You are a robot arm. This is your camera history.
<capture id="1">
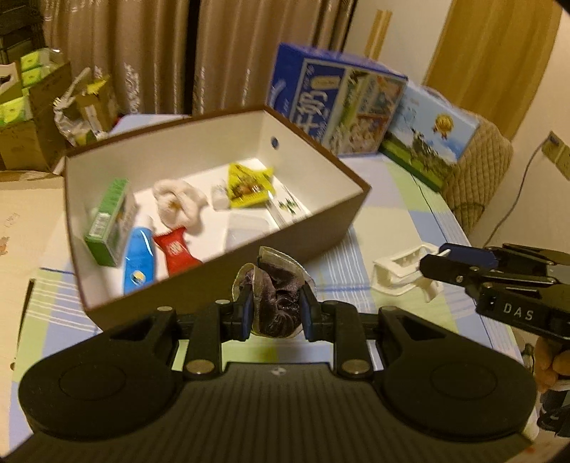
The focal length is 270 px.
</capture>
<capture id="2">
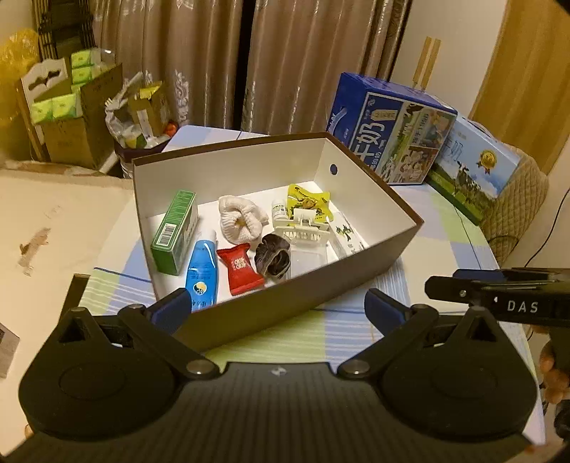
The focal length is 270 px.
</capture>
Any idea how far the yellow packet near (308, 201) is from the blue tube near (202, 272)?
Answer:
It's about 22.7 cm.
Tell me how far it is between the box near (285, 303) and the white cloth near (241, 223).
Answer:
Straight line: 15.6 cm.
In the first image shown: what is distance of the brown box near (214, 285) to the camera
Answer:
Somewhere near 24.5 cm.
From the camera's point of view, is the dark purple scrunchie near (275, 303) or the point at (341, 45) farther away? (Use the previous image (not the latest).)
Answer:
It would be the point at (341, 45).
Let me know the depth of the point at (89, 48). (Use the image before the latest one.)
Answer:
It's roughly 99.4 cm from the lens.
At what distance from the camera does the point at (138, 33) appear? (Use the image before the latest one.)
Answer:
About 102.8 cm from the camera.
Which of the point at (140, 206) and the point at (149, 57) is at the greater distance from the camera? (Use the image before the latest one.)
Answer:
Farther: the point at (149, 57)
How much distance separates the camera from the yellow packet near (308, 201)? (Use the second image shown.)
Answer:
The depth is 47.0 cm.
